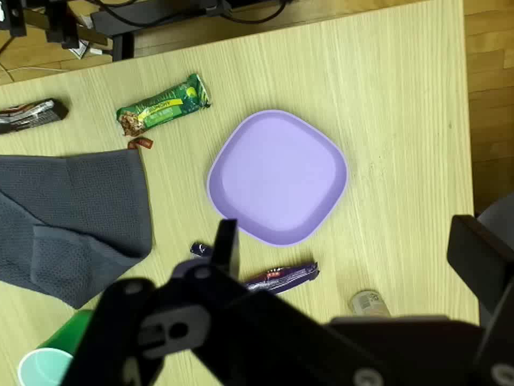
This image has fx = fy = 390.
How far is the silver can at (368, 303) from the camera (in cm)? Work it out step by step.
Real size ~ 5.7 cm
Edges: (349, 303), (385, 303)
Size in pixels = 385 - 349 = 36 px
Distance = focal length * real size / size in pixels = 390 * 5.7 / 36 = 61.8 cm
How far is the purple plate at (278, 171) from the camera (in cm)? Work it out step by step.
Real size ~ 18.8 cm
Edges: (225, 141), (328, 214)
Size in pixels = sqrt((328 - 225)**2 + (214 - 141)**2) = 126 px
Distance = focal length * real size / size in pixels = 390 * 18.8 / 126 = 58.2 cm
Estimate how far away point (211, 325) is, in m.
0.104
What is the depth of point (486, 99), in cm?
128.0
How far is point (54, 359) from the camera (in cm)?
58.2
